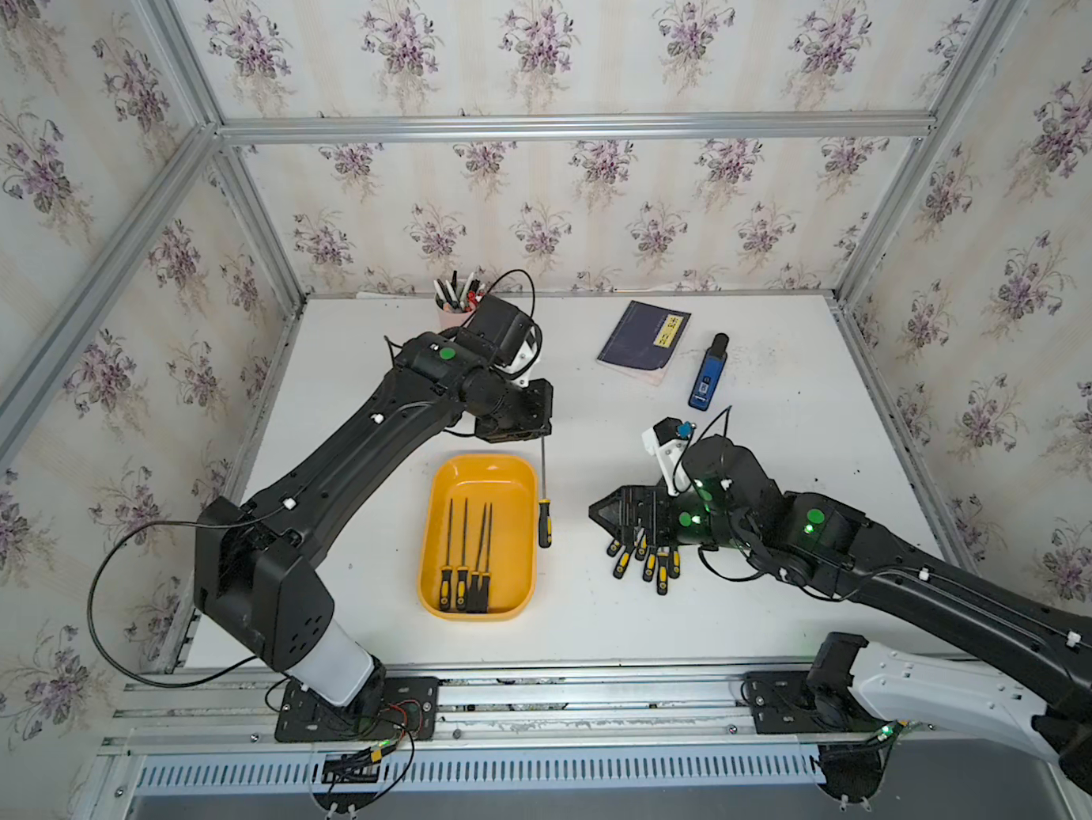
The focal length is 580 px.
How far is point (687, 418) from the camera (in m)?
1.058
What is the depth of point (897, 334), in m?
1.120
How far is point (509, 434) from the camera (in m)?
0.698
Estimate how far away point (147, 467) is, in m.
0.822
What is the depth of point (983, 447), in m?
0.908
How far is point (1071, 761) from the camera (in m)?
0.440
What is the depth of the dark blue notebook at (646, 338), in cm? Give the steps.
Actual span ≈ 13.1 cm
Edge pixels: (616, 325), (675, 352)
Span in pixels = sqrt((675 - 616)^2 + (352 - 325)^2) = 65 px
Distance = focal length * actual span / span in pixels = 580 * 13.1 / 65 = 116.9 cm
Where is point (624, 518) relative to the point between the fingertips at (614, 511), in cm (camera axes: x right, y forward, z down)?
0.1, -9.9, -2.1
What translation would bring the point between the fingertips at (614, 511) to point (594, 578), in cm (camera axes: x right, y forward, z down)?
-1.7, 11.5, 13.2
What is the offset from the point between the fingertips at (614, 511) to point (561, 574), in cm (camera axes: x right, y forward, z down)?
-6.5, 12.3, 12.8
